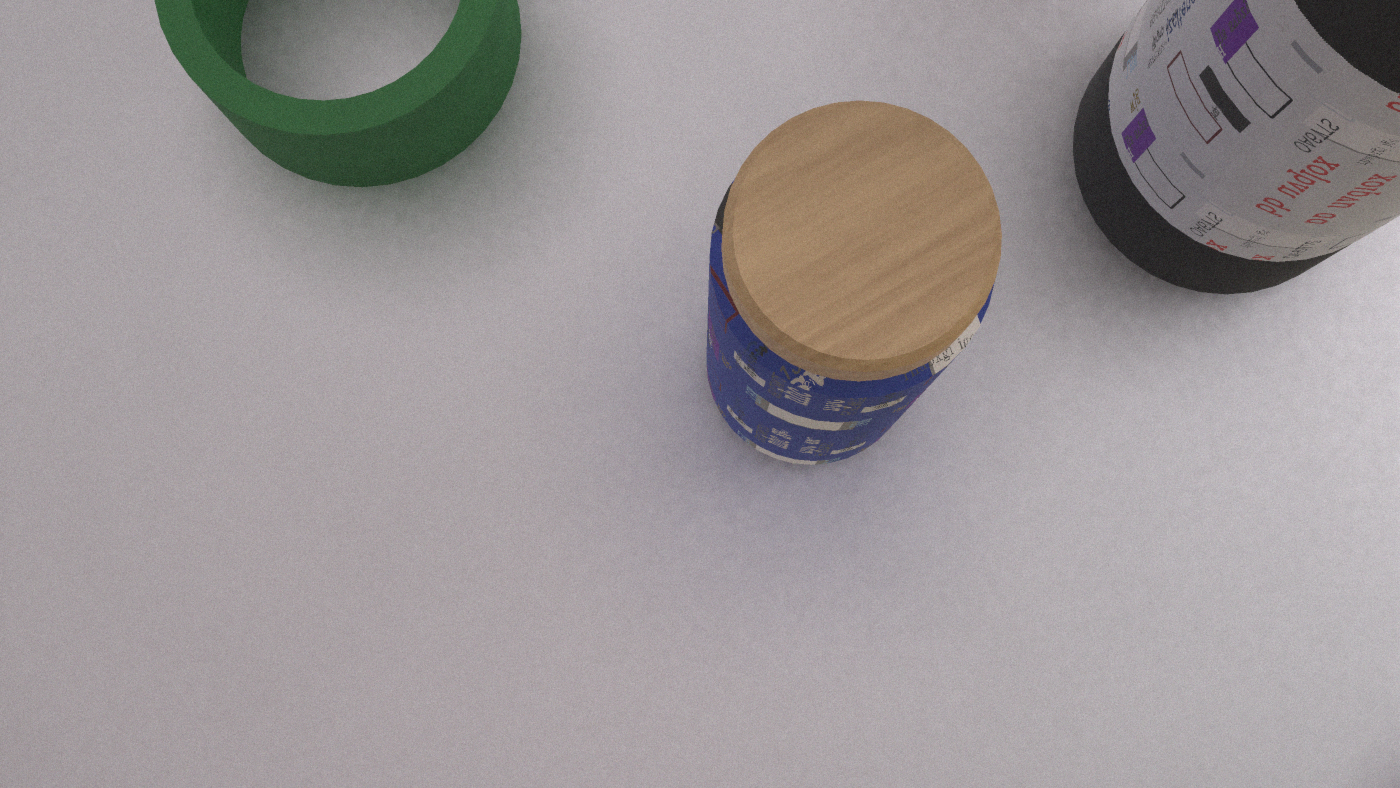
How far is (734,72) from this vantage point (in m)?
0.457

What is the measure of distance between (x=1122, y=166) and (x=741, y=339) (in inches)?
6.14

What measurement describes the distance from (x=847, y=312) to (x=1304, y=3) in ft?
0.355

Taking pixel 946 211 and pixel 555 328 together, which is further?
pixel 555 328

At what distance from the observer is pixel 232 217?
45.0cm

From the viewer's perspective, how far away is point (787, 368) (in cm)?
30.9

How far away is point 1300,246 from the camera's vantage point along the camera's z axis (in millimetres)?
391

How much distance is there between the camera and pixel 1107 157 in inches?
16.59

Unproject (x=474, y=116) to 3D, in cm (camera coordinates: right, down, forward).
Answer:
(-6.6, -8.1, 43.9)

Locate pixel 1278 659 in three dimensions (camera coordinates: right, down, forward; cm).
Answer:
(16.5, 7.6, 43.0)

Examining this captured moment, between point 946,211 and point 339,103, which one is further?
point 339,103

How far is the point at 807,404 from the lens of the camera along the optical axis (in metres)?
0.328

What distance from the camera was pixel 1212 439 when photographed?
44.0 centimetres

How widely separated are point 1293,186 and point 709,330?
0.141 meters

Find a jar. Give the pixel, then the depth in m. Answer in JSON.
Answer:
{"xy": [845, 277], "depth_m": 0.294}

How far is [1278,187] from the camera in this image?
14.00 inches

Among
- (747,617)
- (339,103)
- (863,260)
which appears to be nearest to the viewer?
(863,260)

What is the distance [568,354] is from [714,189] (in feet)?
0.218
